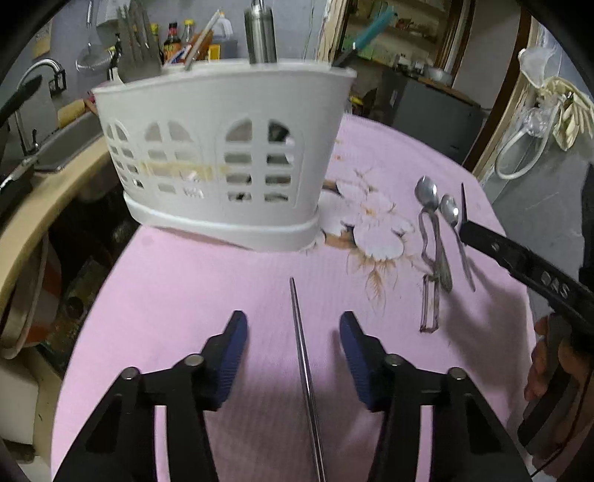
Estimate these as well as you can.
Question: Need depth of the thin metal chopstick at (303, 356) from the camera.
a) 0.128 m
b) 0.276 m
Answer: a) 0.128 m

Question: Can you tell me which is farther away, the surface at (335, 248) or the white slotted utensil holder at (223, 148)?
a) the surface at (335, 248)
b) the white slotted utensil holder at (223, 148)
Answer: a) the surface at (335, 248)

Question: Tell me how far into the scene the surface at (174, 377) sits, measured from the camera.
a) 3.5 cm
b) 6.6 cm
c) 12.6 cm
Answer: b) 6.6 cm

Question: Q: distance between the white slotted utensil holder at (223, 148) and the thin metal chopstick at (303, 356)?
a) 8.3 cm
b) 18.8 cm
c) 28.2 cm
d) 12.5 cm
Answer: d) 12.5 cm

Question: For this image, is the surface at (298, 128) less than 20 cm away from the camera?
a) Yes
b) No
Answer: a) Yes

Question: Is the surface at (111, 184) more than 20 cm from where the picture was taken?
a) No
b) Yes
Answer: b) Yes

